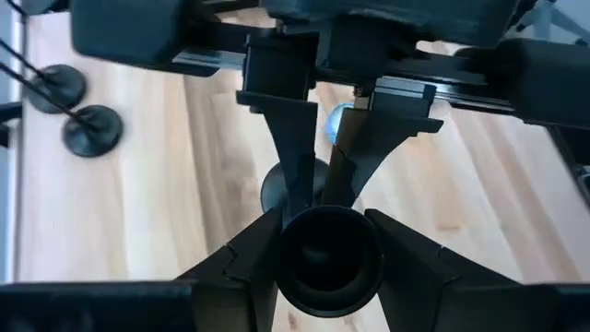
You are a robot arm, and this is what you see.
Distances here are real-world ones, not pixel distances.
**Question:** Report the point-to-point distance between point (546, 93) and point (393, 184). A rough figure will do.
**Answer:** 328 millimetres

**Question:** Estimate how far from the lens point (276, 255) is. A rough figure will do.
**Answer:** 85 millimetres

**Question:** Along the camera's viewing axis, how much farther is point (112, 66) than point (546, 93)? A rough figure will do.
**Answer:** 303 millimetres

**Question:** Give me the depth of point (393, 184). A rough figure will do.
**Answer:** 419 millimetres

**Question:** I'd like the distance from the camera to point (162, 22). A rough figure will do.
**Answer:** 94 millimetres

**Question:** depth from camera for point (512, 48)
A rough figure will do.
**Answer:** 103 millimetres

